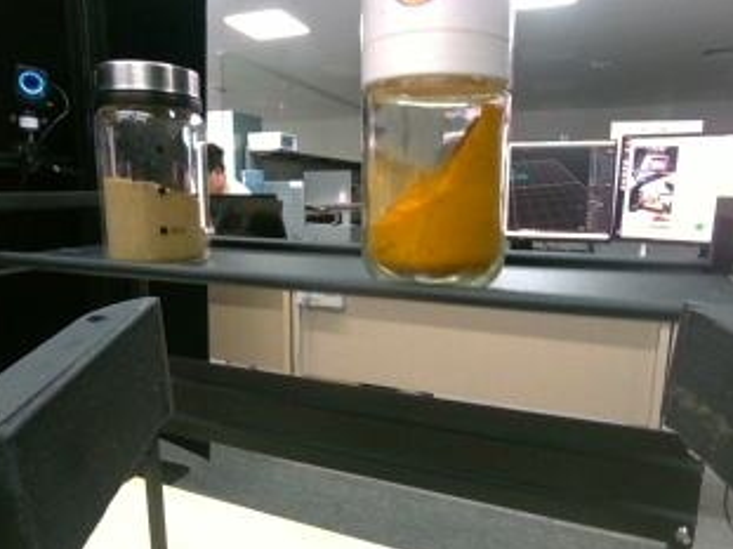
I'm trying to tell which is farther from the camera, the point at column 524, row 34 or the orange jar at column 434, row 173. the point at column 524, row 34
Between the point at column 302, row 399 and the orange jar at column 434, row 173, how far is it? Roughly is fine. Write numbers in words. nineteen centimetres
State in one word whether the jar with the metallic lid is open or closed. Closed
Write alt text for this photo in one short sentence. Two glass jars of powder stand on a dark shelf in an office.
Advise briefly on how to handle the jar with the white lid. Grip the glass body gently, keep upright
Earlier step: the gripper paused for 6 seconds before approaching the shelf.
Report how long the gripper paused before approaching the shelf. 6 seconds
